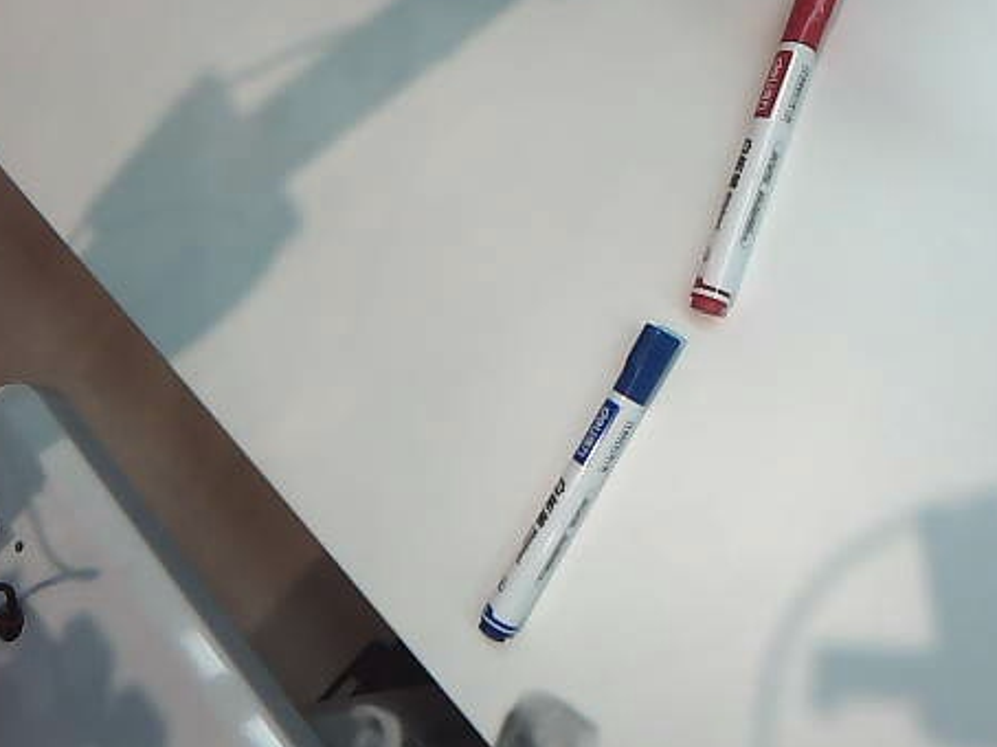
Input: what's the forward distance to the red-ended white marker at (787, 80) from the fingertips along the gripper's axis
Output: ~13 in
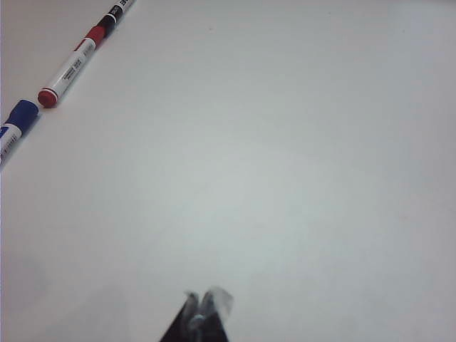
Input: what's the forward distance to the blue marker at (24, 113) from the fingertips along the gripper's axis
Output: ~8 in
